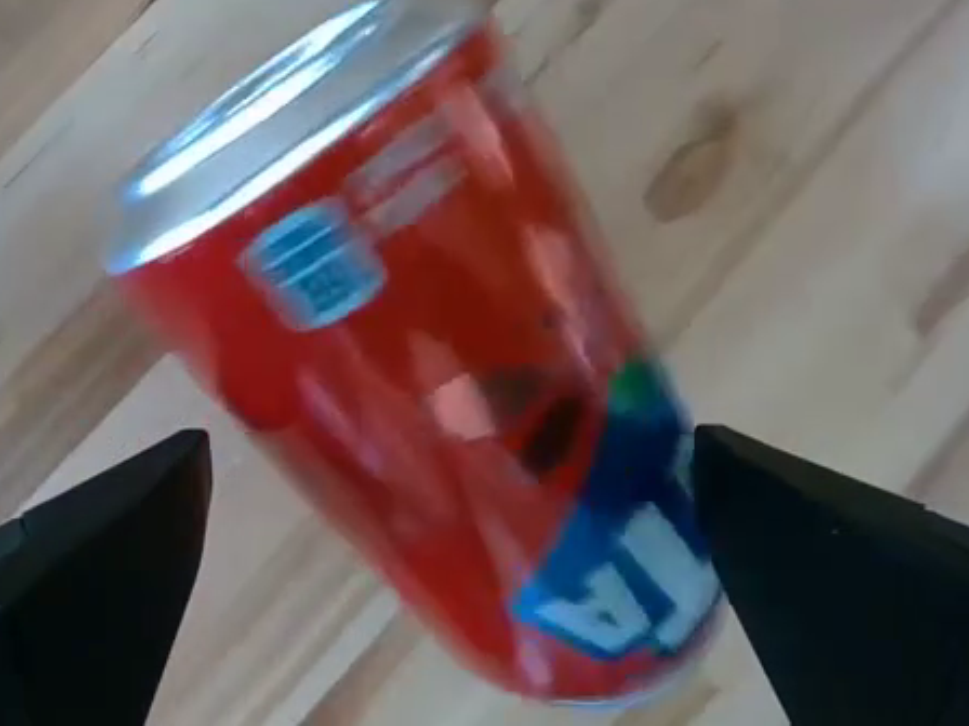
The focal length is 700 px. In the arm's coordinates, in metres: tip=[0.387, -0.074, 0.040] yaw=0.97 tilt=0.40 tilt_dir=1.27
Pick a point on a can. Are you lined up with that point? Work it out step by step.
Can: pixel (355, 262)
Going straight down, the gripper lands at: (453, 465)
Offset right in the image ~ -0.019 m
Offset up in the image ~ 0.033 m
Image right, in the arm's axes = (cos(yaw), sin(yaw)) = (cos(0.97), sin(0.97)) = (0.565, 0.825)
Image up, in the arm's axes = (-sin(yaw), cos(yaw)) = (-0.825, 0.565)
Move = offset right * image right + offset up * image up = -0.019 * (0.565, 0.825) + 0.033 * (-0.825, 0.565) = (-0.038, 0.003) m
Target = tip + move = (0.387, -0.074) + (-0.038, 0.003) = (0.349, -0.071) m
Distance to move = sqrt((-0.038)**2 + 0.003**2) = 0.038 m
Lined up (within 0.02 m)? 0.038 >= 0.02, so no
